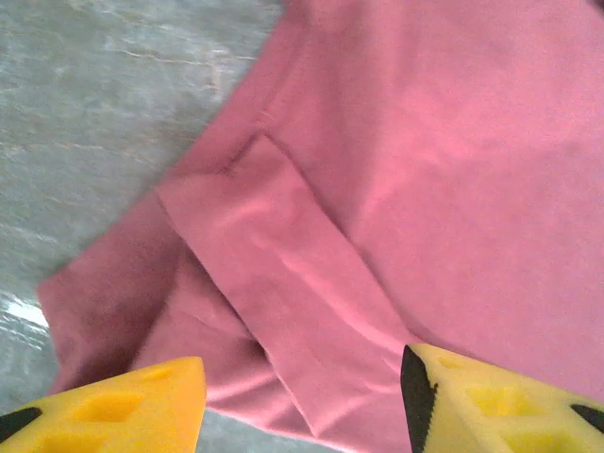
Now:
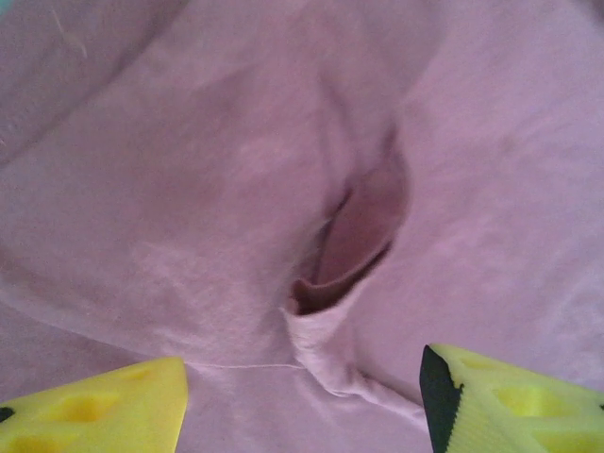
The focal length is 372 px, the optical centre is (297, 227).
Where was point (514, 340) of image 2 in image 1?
[601, 313]
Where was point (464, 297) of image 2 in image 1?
[553, 273]
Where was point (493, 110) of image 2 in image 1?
[571, 114]
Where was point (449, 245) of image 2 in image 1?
[538, 227]
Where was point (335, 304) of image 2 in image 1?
moved
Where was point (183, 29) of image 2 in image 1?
[348, 77]
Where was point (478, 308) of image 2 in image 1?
[565, 282]
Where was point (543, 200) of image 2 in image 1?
out of view
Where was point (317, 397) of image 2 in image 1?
hidden
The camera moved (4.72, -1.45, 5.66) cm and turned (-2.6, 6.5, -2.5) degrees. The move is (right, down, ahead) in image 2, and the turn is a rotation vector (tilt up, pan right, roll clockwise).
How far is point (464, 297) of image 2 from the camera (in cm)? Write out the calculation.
Match in image 1: (553, 273)
Lens distortion: small
With the camera's turn undone = (553, 273) rotated by (2.6, -6.5, 2.5) degrees = (492, 263)
Parallax in y = 263 - 297 = -34 px
Pixels from centre = 263 - 227 = 36 px
Depth = (focal length · move down - pixels from centre · move ahead) / parallax = (372 · (-1.45) - 36 · 5.66) / (-34) = (-539.4 - 203.76) / (-34) = -743.16 / (-34) = 21.9 cm
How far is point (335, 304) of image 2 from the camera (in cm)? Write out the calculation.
Match in image 1: it moved, so can't triangulate
Depth ≈ 13.6 cm
